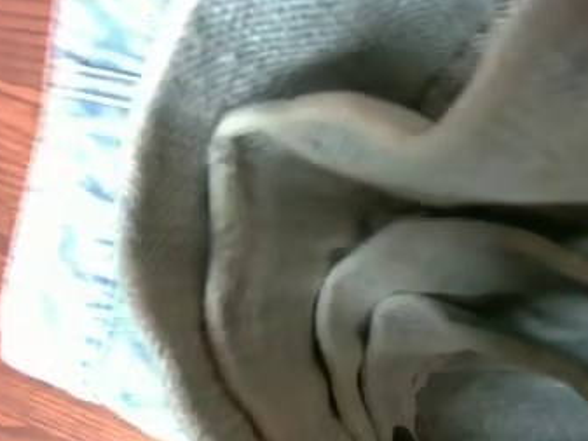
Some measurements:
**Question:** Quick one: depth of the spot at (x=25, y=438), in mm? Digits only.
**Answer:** 302

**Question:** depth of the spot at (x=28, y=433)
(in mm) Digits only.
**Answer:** 301

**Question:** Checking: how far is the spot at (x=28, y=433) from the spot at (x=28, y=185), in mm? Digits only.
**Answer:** 127

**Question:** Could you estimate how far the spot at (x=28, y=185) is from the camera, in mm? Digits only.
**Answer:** 290

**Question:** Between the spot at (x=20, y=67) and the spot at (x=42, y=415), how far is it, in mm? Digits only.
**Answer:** 172

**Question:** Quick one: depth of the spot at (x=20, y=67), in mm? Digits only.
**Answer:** 288

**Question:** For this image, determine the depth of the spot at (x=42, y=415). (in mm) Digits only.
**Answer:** 298

